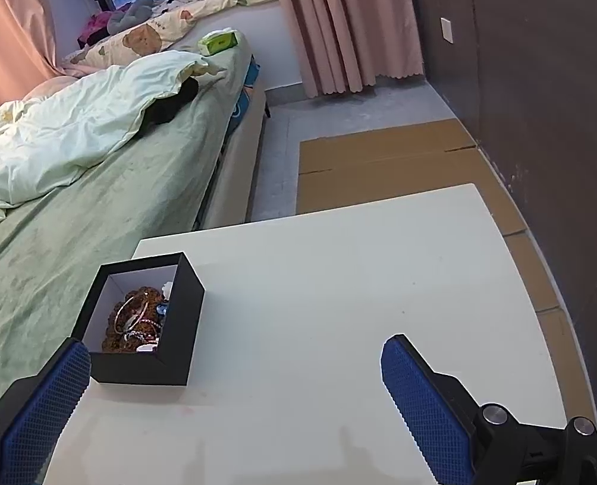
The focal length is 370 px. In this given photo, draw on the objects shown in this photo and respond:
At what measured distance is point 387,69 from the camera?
5.410 ft

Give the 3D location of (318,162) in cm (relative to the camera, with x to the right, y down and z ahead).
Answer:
(8.1, -30.6, 139.1)

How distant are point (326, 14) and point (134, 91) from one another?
1.04 meters

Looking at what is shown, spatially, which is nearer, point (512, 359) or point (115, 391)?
point (512, 359)

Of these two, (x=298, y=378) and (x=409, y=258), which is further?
(x=409, y=258)

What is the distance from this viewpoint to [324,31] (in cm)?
147.3

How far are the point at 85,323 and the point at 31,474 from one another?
30.3 centimetres

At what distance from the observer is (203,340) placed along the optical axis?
0.34 m

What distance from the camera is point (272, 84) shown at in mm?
1812

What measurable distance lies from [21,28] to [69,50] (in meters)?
0.60

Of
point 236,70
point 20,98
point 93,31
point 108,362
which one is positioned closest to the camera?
point 108,362

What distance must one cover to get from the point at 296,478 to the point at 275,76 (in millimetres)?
1872

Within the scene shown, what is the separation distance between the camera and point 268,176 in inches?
55.31

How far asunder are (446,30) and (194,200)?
1203 mm

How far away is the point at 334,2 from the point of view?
1.37m

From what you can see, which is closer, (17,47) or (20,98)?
(17,47)

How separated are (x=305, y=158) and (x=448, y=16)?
82.5 cm

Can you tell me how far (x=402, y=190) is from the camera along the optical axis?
1.15 metres

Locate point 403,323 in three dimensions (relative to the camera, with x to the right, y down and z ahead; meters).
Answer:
(0.094, 0.071, 0.309)

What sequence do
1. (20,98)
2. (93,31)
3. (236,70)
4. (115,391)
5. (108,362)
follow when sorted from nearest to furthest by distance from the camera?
(108,362) → (115,391) → (236,70) → (20,98) → (93,31)

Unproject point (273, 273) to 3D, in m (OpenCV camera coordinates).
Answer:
(-0.026, 0.033, 0.391)

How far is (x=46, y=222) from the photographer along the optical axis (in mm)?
623

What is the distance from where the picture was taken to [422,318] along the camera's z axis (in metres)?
0.31
